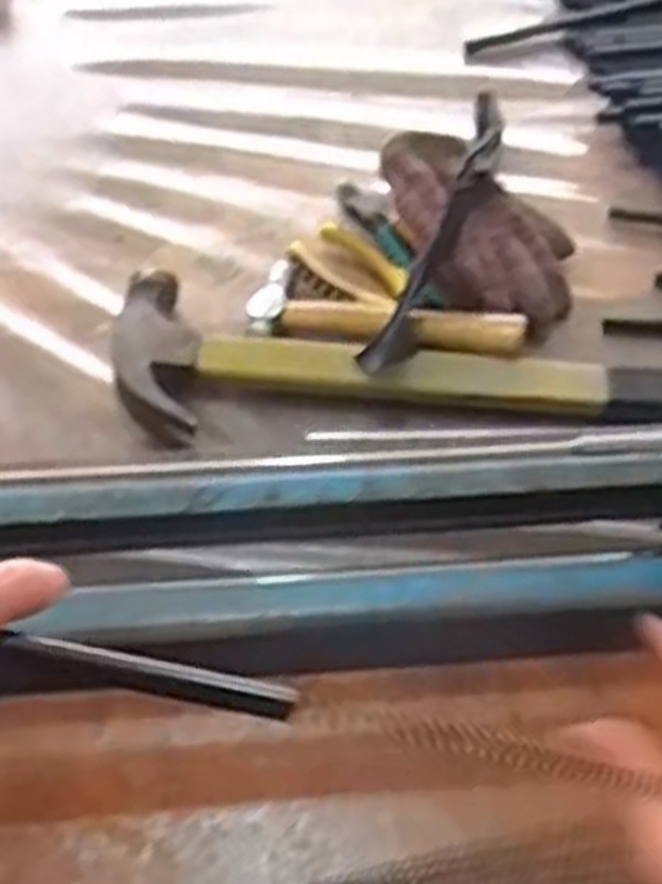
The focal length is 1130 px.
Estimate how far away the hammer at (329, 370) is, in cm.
62.4
